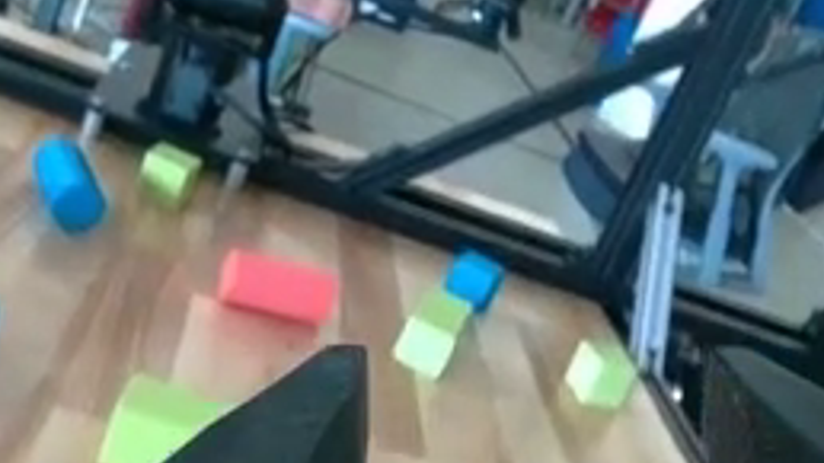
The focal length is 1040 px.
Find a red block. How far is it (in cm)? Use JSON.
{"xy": [279, 288], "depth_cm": 59.7}
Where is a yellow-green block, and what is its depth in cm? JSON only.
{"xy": [158, 419], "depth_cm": 41.4}
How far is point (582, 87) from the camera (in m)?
0.798
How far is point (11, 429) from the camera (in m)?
0.415
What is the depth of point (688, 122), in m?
0.804
